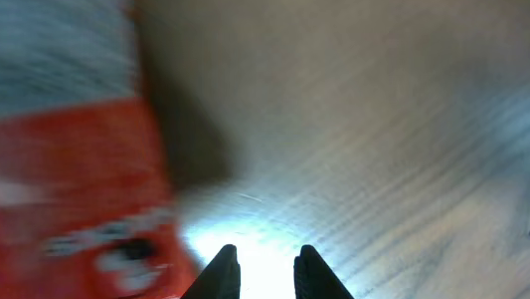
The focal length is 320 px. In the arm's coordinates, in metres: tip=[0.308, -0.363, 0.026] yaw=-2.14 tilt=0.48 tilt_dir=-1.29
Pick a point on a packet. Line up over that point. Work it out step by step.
Packet: pixel (43, 149)
Spot straight below the gripper: (235, 228)
Gap right in the picture ~ -0.057 m
Gap up in the picture ~ 0.035 m
Picture right, in the arm's axes = (cos(yaw), sin(yaw)) = (cos(-2.14), sin(-2.14)) = (-0.539, -0.842)
Picture up, in the arm's axes = (-sin(yaw), cos(yaw)) = (0.842, -0.539)
Move = gap right * picture right + gap up * picture up = -0.057 * (-0.539, -0.842) + 0.035 * (0.842, -0.539) = (0.060, 0.029) m
New position = tip + move = (0.308, -0.363) + (0.060, 0.029) = (0.368, -0.334) m
Length of the move = sqrt(0.060**2 + 0.029**2) = 0.067 m
Lined up already (within 0.02 m)? 0.067 >= 0.02, so no
